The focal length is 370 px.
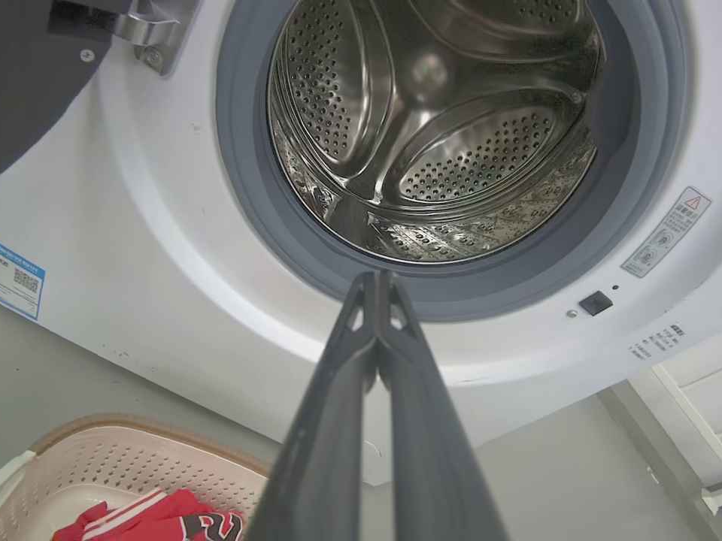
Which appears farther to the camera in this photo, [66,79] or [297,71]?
[297,71]

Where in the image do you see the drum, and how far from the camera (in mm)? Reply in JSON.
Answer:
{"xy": [432, 128], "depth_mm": 623}

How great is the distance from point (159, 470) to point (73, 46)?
1.282ft

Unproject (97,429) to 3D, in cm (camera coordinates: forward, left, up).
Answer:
(34.9, 23.9, -14.5)

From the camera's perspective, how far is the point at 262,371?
443 millimetres

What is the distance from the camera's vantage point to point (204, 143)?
305 mm

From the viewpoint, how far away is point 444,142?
0.637 metres

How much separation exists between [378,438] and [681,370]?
6.157ft

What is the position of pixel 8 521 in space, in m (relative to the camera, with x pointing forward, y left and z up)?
(0.321, 0.301, -0.215)

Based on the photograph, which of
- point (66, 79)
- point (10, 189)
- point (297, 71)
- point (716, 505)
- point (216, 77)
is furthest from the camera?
point (716, 505)

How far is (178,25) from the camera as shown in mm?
249

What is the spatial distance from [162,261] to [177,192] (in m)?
0.070

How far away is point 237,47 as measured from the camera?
254mm

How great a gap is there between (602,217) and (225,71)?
30.7 cm

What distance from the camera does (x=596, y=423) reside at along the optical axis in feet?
4.106

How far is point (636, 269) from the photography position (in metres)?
0.307

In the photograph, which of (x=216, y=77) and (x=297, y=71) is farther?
(x=297, y=71)

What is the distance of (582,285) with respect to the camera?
1.079ft
